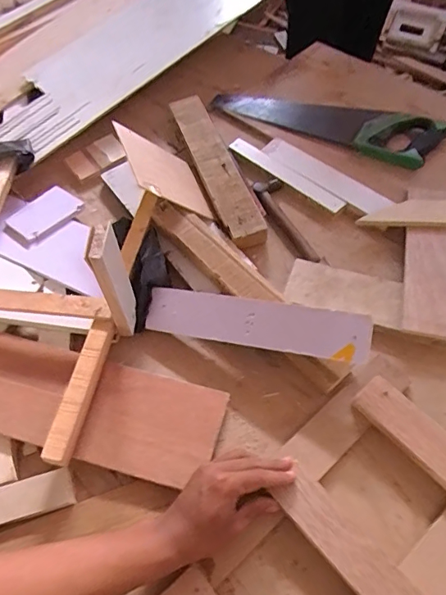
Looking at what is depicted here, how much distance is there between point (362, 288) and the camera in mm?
685

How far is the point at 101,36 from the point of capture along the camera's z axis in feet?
3.286

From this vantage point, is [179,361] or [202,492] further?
[179,361]

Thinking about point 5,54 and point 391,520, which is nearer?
point 391,520

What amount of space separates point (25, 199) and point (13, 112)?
0.795ft

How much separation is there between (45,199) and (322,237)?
487mm

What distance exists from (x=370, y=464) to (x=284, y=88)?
75.7 cm

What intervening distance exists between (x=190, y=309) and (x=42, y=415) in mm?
237

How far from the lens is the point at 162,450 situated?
571 millimetres

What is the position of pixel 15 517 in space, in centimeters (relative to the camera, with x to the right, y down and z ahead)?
(-24.2, 25.7, 54.6)

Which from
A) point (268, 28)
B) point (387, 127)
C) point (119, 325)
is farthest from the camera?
point (268, 28)

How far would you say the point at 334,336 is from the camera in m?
0.573

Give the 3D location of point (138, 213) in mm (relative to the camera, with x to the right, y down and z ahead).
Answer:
(-133, -133, 743)

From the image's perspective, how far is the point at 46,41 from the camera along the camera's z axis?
3.517 feet

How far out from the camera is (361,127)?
85.3 centimetres

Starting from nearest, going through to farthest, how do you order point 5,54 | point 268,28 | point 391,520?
point 391,520 < point 5,54 < point 268,28

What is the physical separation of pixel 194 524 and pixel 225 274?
33.0 cm

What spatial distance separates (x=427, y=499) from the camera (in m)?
0.537

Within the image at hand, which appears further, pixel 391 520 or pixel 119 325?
pixel 119 325

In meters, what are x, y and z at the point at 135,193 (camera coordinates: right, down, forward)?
(-0.152, -0.180, 0.813)

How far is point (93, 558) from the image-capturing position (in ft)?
1.387

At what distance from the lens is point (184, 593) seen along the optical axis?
48.3 centimetres

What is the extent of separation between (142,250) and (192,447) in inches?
11.32
